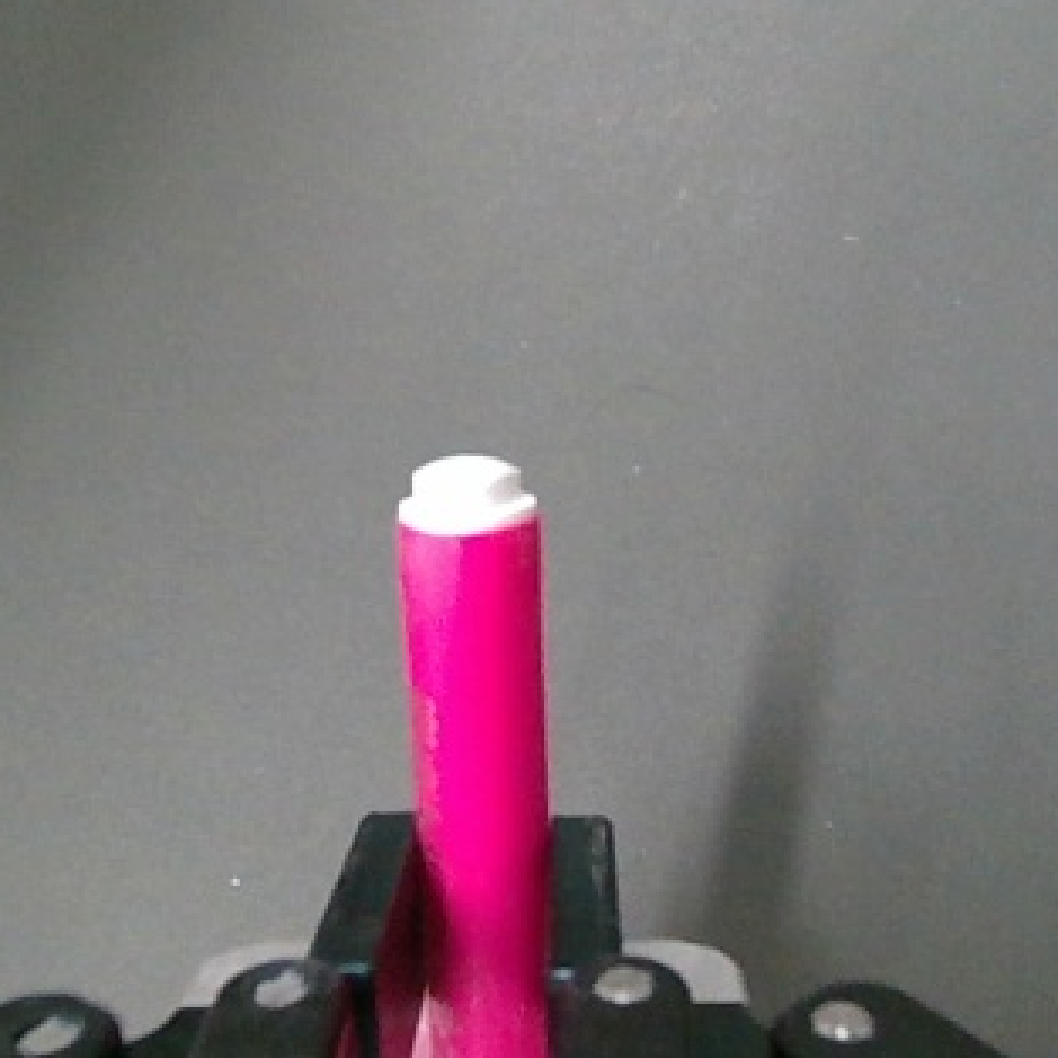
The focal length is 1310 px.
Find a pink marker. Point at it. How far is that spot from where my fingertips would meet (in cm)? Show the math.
Where the fingertips would meet: at (489, 952), depth ≈ 16.4 cm
Pink marker: at (468, 525), depth ≈ 13.9 cm
Ahead = object depth − fingertip depth = 13.9 − 16.4 = -2.5 cm
Right of the fingertips ≈ -0.1 cm
Down from the fingertips ≈ -5.5 cm
Total distance = √(ahead² + right² + down²) = √((-2.5)² + (-0.1)² + (-5.5)²) = 6.0 cm
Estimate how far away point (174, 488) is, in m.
0.320
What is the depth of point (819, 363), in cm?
31.5
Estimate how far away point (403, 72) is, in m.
0.371
